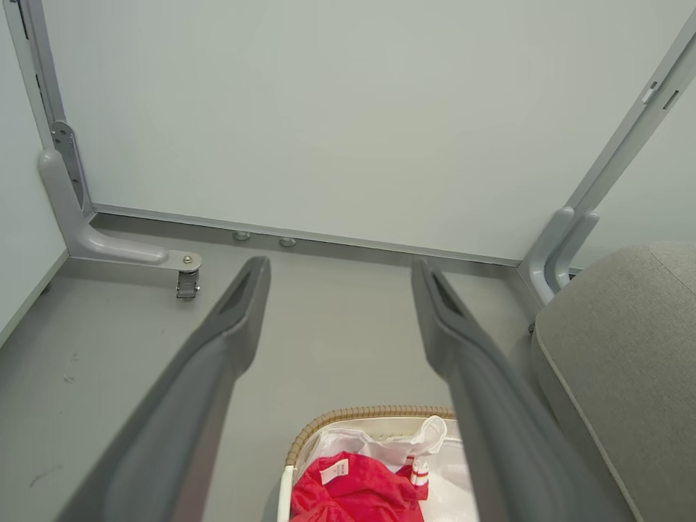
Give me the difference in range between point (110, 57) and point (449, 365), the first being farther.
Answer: It's 40.4 centimeters farther away.
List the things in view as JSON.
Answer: ["gripper fingers", "basket", "red cloth", "white cloth", "white partition panels", "grey panel feet", "caster wheel", "grey upholstered furniture", "grey floor"]
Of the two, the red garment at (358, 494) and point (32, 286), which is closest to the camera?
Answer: That would be the red garment at (358, 494).
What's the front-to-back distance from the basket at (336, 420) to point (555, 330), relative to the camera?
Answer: About 18.8 centimeters further away.
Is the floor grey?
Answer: Yes, the floor is grey.
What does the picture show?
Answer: A gripper's two grey fingers reach over a basket of red and white cloth on a grey floor, with white partition panels behind and a grey upholstered piece on the right.
